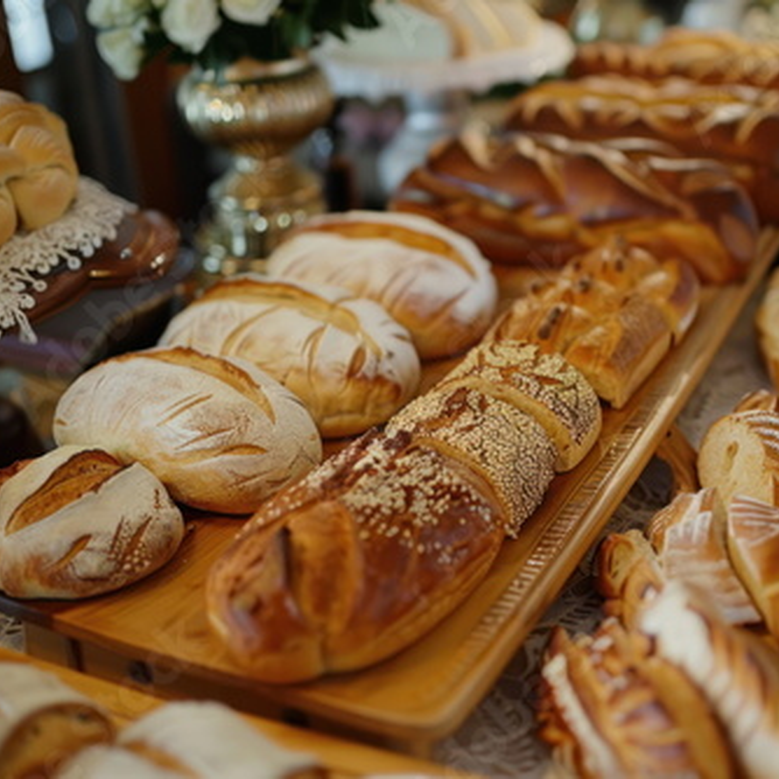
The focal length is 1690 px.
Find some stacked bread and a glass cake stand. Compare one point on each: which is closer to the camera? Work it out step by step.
Stacked bread: pixel (399, 516), depth ≈ 106.8 cm
Glass cake stand: pixel (437, 89), depth ≈ 190.3 cm
Compare the depths: 106.8 < 190.3
Answer: stacked bread
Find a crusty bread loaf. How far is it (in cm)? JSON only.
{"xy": [581, 204], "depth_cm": 151.9}
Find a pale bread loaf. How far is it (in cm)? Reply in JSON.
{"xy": [192, 425], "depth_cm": 116.4}
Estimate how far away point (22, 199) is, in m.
1.281
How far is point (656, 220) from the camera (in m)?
1.499
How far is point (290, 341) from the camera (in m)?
1.269
